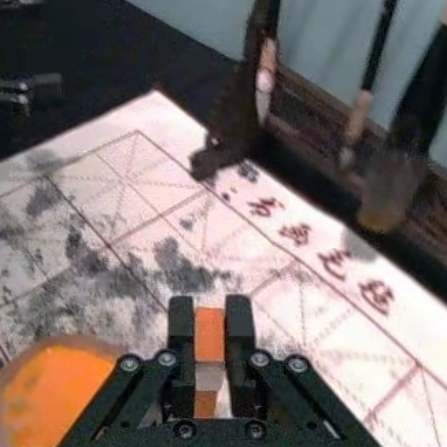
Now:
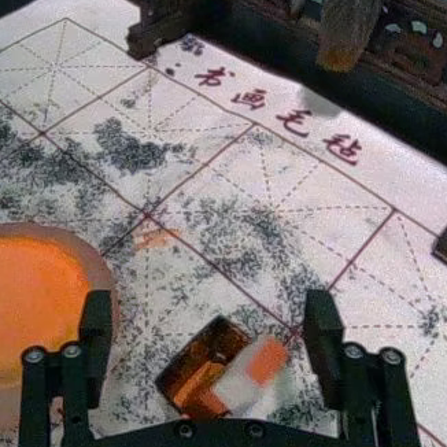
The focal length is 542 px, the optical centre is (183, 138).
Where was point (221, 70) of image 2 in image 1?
[272, 201]
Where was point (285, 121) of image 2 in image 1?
[326, 260]
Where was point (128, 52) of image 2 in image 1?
[190, 173]
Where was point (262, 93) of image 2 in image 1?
[307, 229]
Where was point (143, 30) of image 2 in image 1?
[206, 155]
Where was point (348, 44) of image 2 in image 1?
[386, 213]
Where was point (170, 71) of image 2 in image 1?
[226, 196]
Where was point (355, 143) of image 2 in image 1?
[389, 291]
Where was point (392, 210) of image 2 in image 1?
[416, 365]
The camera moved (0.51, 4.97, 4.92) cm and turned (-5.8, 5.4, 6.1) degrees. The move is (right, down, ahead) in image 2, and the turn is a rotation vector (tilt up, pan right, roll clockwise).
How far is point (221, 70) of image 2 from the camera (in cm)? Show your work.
In image 1: (272, 201)
Lens distortion: small
With the camera's turn undone = (272, 201) rotated by (5.8, -5.4, -6.1) degrees = (223, 139)
Parallax in y = 139 - 70 = 69 px
Pixels from centre = 139 - 138 = 1 px
Depth = (focal length * move down - pixels from centre * move ahead) / parallax = (542 * 4.97 - 1 * 4.92) / 69 = (2693.74 - 4.92) / 69 = 2688.82 / 69 = 39.0 cm
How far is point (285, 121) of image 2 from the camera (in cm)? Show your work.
In image 1: (326, 260)
Lens distortion: small
With the camera's turn undone = (326, 260) rotated by (5.8, -5.4, -6.1) degrees = (280, 189)
Parallax in y = 189 - 121 = 68 px
Pixels from centre = 189 - 138 = 51 px
Depth = (focal length * move down - pixels from centre * move ahead) / parallax = (542 * 4.97 - 51 * 4.92) / 68 = (2693.74 - 250.92) / 68 = 2442.82 / 68 = 35.9 cm
